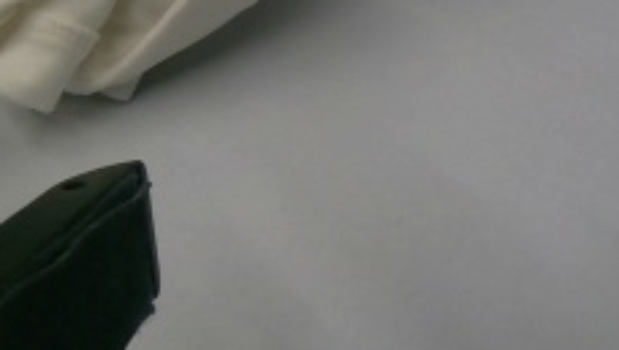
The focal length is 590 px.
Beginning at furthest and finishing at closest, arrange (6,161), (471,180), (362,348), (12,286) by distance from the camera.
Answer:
(6,161) → (471,180) → (362,348) → (12,286)

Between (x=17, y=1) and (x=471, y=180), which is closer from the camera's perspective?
(x=471, y=180)

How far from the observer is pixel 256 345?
0.133 m

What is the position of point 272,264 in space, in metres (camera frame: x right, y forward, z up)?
(-0.008, 0.145, -0.021)

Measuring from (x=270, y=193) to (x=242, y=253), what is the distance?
0.062 ft

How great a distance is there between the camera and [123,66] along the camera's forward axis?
0.612ft

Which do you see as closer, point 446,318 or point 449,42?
point 446,318

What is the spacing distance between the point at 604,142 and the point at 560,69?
33 mm

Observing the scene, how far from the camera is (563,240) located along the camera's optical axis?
0.138m

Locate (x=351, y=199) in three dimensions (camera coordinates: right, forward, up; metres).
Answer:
(0.011, 0.154, -0.006)

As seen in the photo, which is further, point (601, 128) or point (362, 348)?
point (601, 128)

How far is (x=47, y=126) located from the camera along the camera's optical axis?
0.612ft

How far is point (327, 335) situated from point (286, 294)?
14 mm

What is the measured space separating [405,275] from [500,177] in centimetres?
4.0

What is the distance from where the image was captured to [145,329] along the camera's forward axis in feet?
0.455

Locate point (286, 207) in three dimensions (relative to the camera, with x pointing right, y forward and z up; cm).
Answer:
(-0.5, 15.6, -0.8)

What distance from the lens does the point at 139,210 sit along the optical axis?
0.086m

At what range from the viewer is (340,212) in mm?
152

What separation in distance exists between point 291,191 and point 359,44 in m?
0.065

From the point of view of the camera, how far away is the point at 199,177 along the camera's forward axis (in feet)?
0.545

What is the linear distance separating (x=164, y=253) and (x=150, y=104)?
56 mm

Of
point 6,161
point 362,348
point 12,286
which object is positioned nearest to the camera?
point 12,286

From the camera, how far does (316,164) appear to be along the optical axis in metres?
0.164
